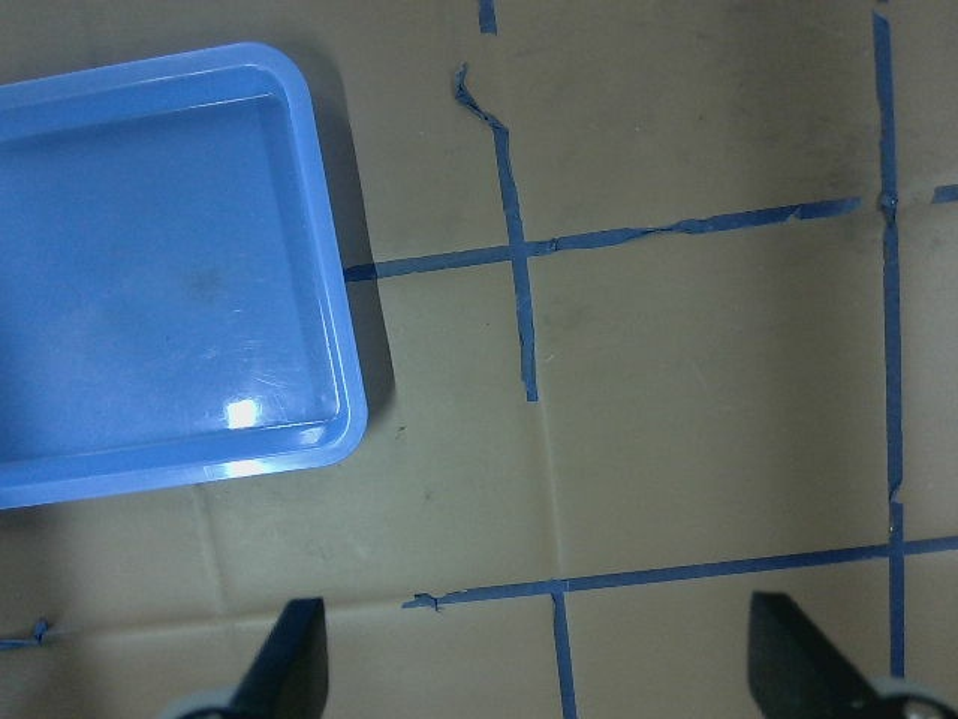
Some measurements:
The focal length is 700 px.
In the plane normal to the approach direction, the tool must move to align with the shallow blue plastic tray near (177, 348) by 22.2 centimeters to the left and 3.0 centimeters up.
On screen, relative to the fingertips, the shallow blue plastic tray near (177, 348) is higher.
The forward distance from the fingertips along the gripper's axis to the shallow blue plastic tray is 32.1 centimeters.
